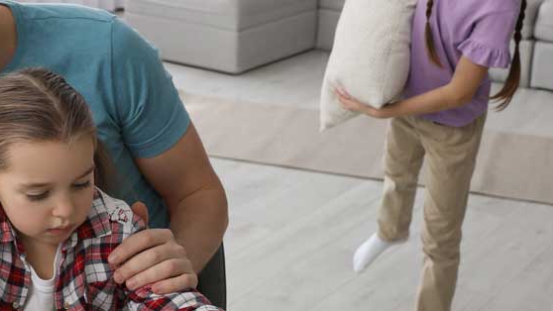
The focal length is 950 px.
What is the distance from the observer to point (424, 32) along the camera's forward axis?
6.92 feet

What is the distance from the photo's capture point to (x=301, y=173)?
3.37 m

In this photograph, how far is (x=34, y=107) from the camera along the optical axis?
3.50 ft

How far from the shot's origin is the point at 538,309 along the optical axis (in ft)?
8.34

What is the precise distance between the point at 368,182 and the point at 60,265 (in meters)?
2.28

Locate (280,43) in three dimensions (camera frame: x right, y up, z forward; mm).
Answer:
(18, 542, 4630)

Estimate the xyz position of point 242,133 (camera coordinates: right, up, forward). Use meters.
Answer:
(-0.13, 0.09, 3.68)

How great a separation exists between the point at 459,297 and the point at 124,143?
1.43 m

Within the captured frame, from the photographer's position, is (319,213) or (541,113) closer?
(319,213)

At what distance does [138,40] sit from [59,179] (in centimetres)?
42

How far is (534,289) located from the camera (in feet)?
8.66

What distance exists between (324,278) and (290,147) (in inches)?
39.4

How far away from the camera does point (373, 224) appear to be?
2.99 metres

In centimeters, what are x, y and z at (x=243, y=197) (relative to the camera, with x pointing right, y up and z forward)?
(-11, -14, 315)

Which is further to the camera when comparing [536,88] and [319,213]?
[536,88]

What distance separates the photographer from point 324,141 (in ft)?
12.0

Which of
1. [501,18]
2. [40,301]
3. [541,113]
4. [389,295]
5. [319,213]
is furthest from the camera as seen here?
[541,113]

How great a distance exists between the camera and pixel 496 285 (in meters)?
2.66

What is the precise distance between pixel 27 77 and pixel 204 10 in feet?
10.9

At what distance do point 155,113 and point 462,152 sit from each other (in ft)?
3.22

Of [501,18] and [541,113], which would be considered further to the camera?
[541,113]

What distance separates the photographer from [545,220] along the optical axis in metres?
3.06

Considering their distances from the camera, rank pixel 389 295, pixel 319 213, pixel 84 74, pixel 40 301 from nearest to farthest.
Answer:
1. pixel 40 301
2. pixel 84 74
3. pixel 389 295
4. pixel 319 213
